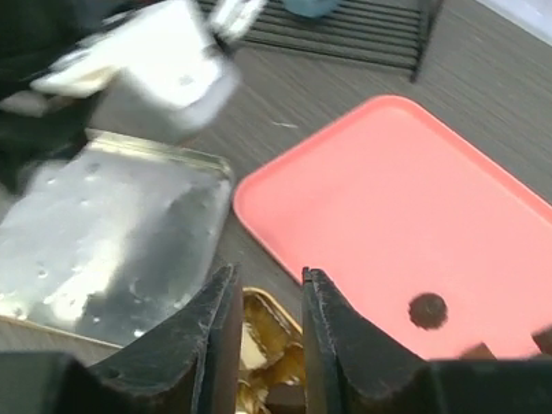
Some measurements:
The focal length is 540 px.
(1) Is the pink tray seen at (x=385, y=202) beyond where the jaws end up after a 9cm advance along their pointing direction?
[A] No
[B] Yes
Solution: B
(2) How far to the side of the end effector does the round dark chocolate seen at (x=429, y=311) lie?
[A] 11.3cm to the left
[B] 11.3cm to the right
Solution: B
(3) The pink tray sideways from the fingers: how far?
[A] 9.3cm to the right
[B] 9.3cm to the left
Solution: A
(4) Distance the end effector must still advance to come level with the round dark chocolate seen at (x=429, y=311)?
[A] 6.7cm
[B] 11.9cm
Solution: B
